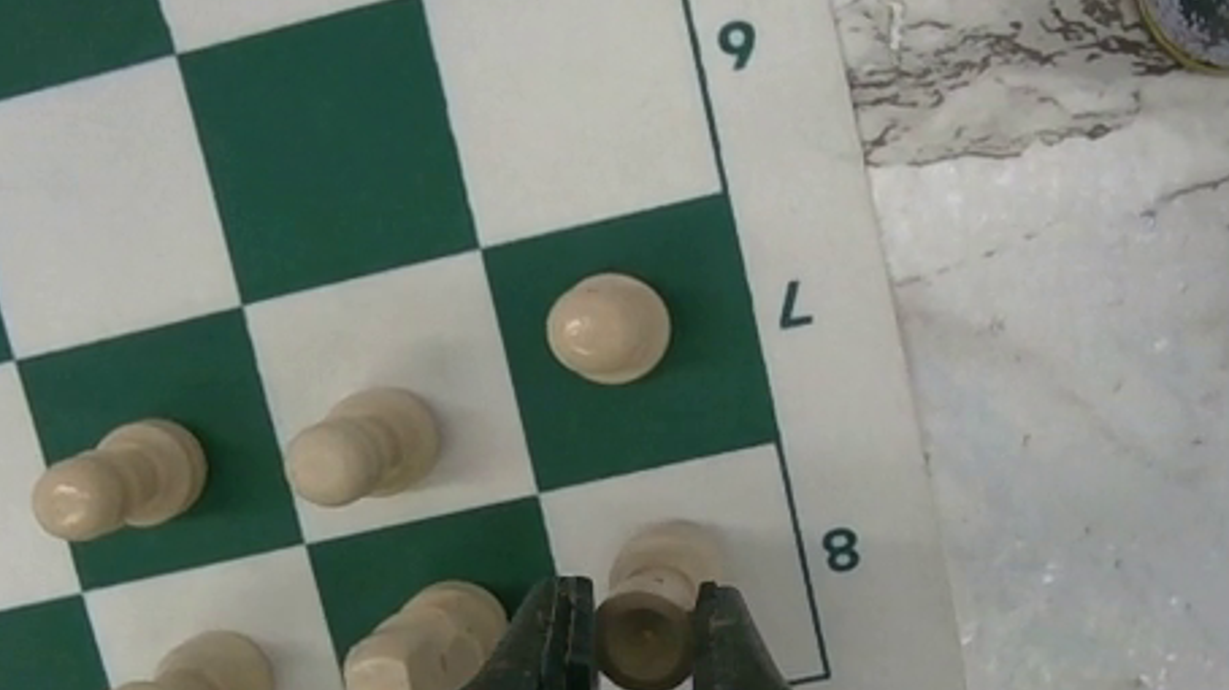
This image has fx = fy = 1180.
> What distance separates the green-and-white checked board from the camera? A rough figure will do. Reply in plain English.
The z-distance from the camera to the green-and-white checked board is 17 cm.
